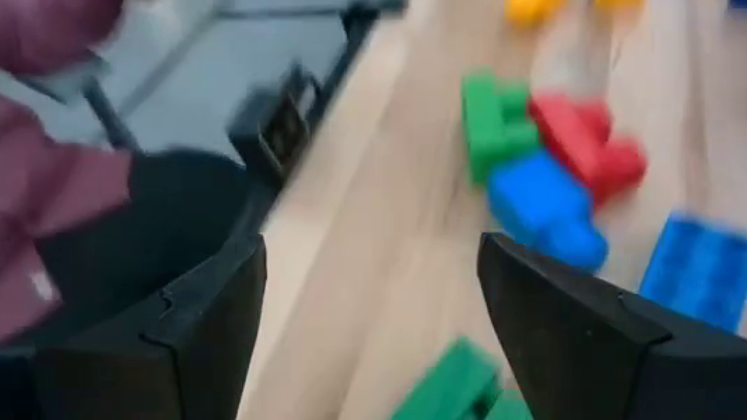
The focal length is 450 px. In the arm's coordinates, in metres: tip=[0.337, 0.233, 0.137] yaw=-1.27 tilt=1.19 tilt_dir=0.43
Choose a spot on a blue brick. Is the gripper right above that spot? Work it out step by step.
Blue brick: at (540, 203)
Going straight down, the gripper lands at: (435, 392)
Offset right in the picture ≈ 0.064 m
Offset up in the picture ≈ 0.077 m
Picture right, in the arm's axes = (cos(yaw), sin(yaw)) = (cos(-1.27), sin(-1.27)) = (0.296, -0.955)
Picture up, in the arm's axes = (-sin(yaw), cos(yaw)) = (0.955, 0.296)
Move = offset right × picture right + offset up × picture up = 0.064 × (0.296, -0.955) + 0.077 × (0.955, 0.296) = (0.092, -0.038) m
New position = tip + move = (0.337, 0.233) + (0.092, -0.038) = (0.429, 0.195) m
Distance to move = √(0.092² + (-0.038)²) = 0.100 m
Lined up (within 0.02 m)? 0.100 ≥ 0.02, so no
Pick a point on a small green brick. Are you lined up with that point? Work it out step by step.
Small green brick: at (456, 388)
Going straight down, the gripper lands at: (435, 392)
Offset right in the picture ≈ 0.009 m
Offset up in the picture ≈ 0.000 m
Picture right, in the arm's axes = (cos(yaw), sin(yaw)) = (cos(-1.27), sin(-1.27)) = (0.296, -0.955)
Picture up, in the arm's axes = (-sin(yaw), cos(yaw)) = (0.955, 0.296)
Move = offset right × picture right + offset up × picture up = 0.009 × (0.296, -0.955) + 0.000 × (0.955, 0.296) = (0.003, -0.009) m
New position = tip + move = (0.337, 0.233) + (0.003, -0.009) = (0.340, 0.224) m
Distance to move = √(0.003² + (-0.009)²) = 0.009 m
Lined up (within 0.02 m)? 0.009 < 0.02, so yes
